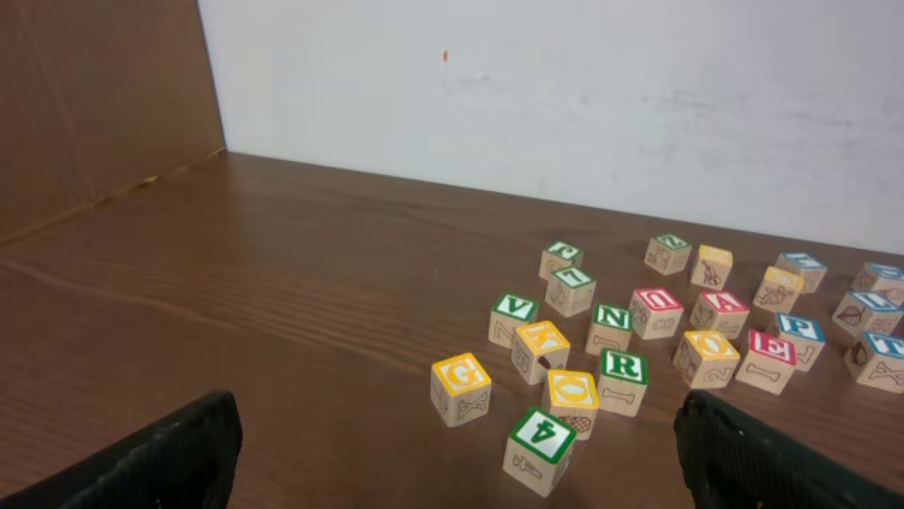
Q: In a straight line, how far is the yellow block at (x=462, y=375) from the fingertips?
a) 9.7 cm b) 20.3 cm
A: b)
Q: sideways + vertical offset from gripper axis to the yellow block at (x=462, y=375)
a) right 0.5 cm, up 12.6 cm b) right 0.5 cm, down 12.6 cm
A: b)
